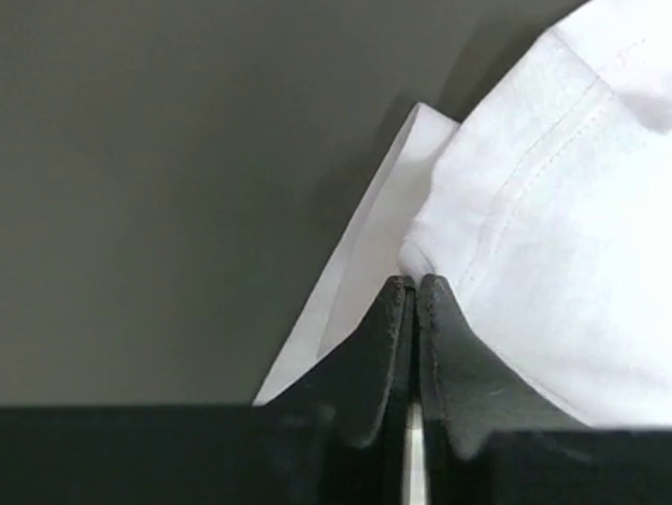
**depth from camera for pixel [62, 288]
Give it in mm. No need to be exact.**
About 178 millimetres.

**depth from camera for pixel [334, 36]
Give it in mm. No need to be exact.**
About 184 millimetres.

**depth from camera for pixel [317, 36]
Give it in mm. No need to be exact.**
About 184 millimetres.

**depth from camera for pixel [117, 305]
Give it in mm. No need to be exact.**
About 179 millimetres.

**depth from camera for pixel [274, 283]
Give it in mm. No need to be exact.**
About 184 millimetres.

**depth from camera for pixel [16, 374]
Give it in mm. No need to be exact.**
About 177 millimetres.

